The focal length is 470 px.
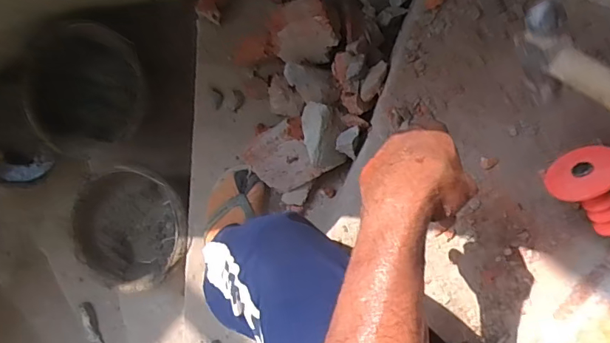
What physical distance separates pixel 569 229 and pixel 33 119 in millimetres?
950

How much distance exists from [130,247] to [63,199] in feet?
1.162

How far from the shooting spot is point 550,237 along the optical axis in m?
0.669

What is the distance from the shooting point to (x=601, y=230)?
0.538 m

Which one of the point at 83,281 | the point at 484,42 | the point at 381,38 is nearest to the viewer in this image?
the point at 484,42

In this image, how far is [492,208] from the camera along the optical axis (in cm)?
68.0

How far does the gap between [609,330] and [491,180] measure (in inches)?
9.17

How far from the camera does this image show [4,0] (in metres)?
1.027

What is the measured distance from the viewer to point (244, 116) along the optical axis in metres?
0.862

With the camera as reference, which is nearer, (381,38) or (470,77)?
(470,77)

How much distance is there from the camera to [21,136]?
1.060 m

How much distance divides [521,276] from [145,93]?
72.5 cm

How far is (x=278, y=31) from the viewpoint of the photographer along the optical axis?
29.86 inches

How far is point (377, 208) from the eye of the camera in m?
0.330

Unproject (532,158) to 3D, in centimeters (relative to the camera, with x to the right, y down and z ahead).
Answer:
(32.7, -1.9, 67.0)

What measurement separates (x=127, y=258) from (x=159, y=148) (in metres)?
0.257

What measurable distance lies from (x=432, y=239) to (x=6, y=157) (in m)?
0.930

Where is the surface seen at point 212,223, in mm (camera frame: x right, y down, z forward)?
(-169, 95, 851)

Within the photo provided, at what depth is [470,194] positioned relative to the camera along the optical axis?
37.1 cm

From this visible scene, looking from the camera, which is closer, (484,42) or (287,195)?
(484,42)

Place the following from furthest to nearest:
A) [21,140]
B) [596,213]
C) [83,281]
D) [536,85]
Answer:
1. [83,281]
2. [21,140]
3. [596,213]
4. [536,85]

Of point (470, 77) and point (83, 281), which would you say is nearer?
point (470, 77)

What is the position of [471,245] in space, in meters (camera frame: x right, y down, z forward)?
(0.246, 0.108, 0.689)
